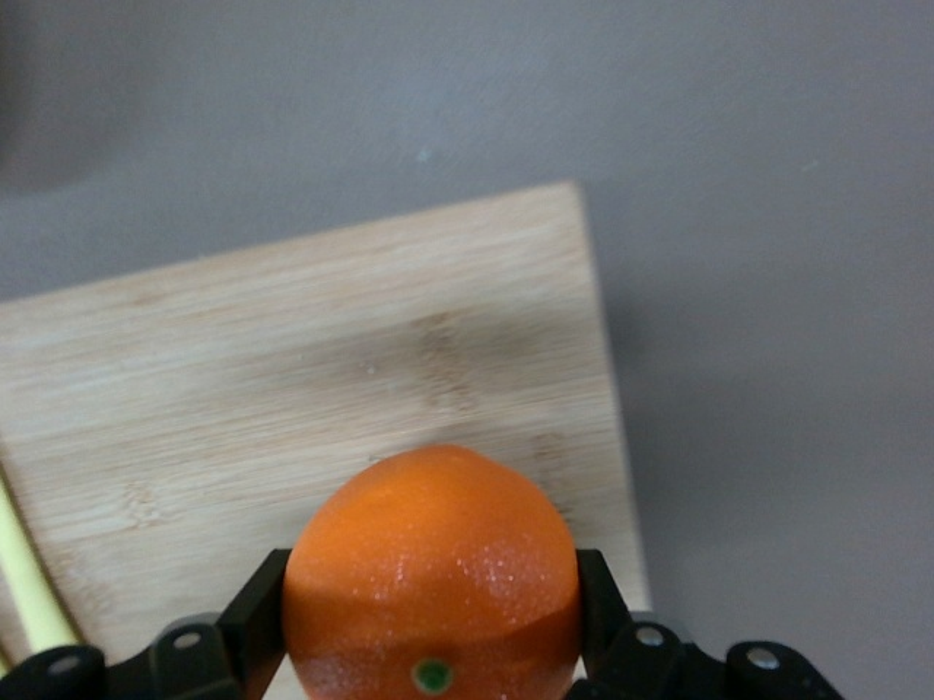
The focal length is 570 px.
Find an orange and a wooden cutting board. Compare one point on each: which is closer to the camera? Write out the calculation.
Orange: pixel (432, 576), depth ~ 12.0 cm
Wooden cutting board: pixel (292, 395), depth ~ 20.1 cm
Depths: 12.0 < 20.1
Answer: orange
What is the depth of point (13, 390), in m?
0.201
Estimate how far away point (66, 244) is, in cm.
20.3
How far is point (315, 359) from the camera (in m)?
0.198
